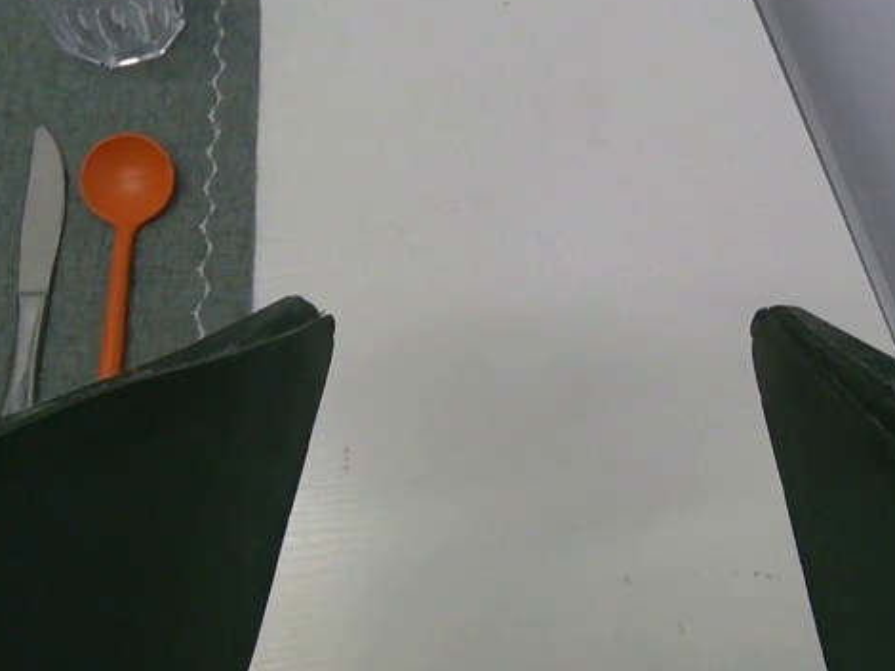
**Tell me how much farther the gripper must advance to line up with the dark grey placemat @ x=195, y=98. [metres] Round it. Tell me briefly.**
Roughly 0.22 metres ahead of the tips.

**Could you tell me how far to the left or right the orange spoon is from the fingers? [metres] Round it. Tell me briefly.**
Looks like 0.20 metres to the left.

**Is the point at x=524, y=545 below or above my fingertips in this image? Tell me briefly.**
In the image, the point at x=524, y=545 is below the fingertips.

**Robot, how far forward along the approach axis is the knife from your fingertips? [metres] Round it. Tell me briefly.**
0.16 metres ahead.

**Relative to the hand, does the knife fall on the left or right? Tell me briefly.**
Should be left.

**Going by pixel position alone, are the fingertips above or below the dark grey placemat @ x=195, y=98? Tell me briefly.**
In the image, the fingertips are below the dark grey placemat @ x=195, y=98.

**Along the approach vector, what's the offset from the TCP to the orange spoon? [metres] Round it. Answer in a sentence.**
The orange spoon is 0.17 metres ahead.

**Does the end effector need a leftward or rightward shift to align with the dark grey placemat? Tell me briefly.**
Confirmed: left.

